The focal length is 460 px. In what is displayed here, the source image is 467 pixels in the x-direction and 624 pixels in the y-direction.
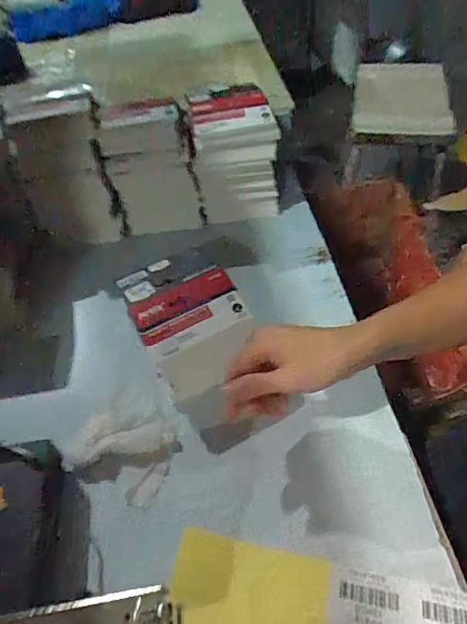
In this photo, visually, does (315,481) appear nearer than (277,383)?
No

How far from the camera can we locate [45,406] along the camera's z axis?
48.7 cm

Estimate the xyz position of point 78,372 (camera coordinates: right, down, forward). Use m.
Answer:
(-0.170, 0.067, 0.504)

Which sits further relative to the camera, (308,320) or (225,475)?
(308,320)

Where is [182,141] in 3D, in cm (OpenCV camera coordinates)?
(-6.4, -21.1, 56.8)

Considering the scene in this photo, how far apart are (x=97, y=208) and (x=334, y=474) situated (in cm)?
43.2

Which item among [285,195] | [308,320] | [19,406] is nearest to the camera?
[19,406]

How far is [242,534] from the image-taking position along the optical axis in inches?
15.07

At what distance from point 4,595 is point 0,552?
0.031 meters

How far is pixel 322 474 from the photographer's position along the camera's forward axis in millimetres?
413

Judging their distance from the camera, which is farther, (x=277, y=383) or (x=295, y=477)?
(x=295, y=477)

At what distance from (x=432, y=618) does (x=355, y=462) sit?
124 millimetres

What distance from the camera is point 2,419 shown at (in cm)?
47.5

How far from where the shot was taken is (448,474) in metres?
0.397

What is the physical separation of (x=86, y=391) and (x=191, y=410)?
0.122 m

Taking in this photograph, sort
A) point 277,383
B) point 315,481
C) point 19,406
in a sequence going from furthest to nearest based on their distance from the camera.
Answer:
1. point 19,406
2. point 315,481
3. point 277,383

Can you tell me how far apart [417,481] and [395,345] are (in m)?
0.129

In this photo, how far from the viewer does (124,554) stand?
37.4 centimetres

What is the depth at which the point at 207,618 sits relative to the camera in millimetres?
345

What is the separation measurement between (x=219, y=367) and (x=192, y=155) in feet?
0.935

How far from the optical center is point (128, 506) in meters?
0.402

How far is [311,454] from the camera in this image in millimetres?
425

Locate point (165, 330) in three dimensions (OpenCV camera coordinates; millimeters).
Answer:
(-64, 17, 432)
